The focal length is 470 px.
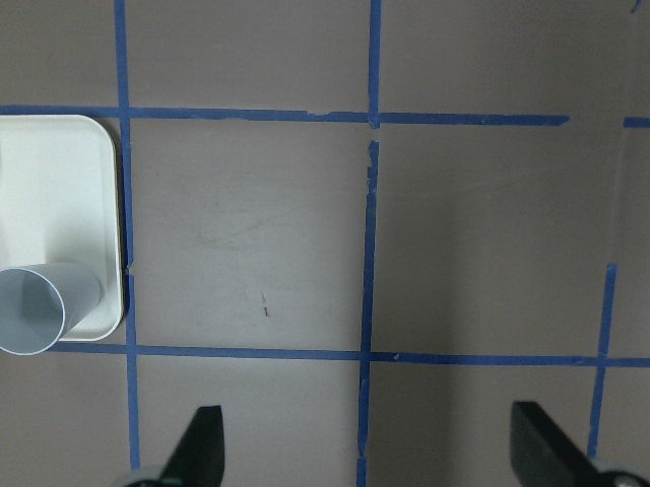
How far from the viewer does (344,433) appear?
0.497 metres

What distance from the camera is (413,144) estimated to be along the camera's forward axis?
0.453 meters

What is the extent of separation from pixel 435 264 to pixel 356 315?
0.307 ft

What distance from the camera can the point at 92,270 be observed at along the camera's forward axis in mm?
473

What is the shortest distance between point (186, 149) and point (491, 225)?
30.7 centimetres

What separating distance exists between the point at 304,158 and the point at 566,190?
0.256 meters

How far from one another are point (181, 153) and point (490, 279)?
12.94 inches

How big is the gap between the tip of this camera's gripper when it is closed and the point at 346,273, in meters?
0.313

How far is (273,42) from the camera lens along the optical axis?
44.1cm

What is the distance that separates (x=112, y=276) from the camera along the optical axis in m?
0.473

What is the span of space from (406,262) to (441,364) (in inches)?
4.46

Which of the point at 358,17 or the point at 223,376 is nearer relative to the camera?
the point at 358,17

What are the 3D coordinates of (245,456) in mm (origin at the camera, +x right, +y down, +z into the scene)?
(-88, 225, 502)

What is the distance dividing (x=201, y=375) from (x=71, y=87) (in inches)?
12.28

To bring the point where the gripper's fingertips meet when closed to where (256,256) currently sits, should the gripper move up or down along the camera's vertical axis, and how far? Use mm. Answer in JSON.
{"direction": "up", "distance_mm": 47}

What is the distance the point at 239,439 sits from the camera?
50.0 cm

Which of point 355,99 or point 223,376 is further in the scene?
point 223,376

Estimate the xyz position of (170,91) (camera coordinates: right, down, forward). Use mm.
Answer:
(-151, -147, 450)

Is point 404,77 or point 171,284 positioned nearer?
point 404,77

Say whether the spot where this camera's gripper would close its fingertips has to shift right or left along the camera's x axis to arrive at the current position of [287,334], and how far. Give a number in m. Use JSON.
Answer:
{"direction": "left", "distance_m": 0.053}

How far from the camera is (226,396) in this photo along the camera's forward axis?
19.40 inches

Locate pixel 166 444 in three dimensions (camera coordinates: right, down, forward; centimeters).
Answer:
(-17.3, 21.3, 50.2)

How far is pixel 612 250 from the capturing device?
0.464m

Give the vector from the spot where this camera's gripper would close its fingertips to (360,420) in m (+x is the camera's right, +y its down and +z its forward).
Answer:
(0.021, 0.127, 0.334)

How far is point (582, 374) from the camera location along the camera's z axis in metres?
0.482
